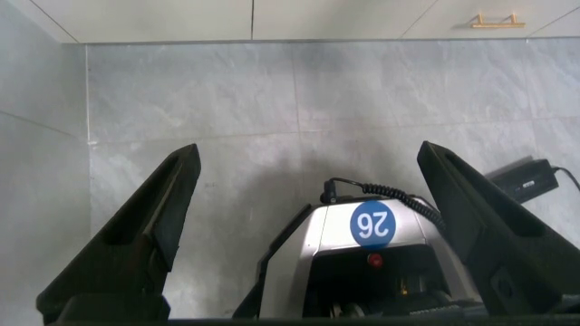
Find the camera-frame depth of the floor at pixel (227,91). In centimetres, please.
85.0cm
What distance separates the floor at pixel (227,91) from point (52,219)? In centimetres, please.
51.9cm
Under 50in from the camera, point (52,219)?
yes
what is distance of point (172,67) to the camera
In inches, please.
32.7in
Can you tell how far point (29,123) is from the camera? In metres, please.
0.575m
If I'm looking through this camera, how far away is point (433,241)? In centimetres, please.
60.6cm
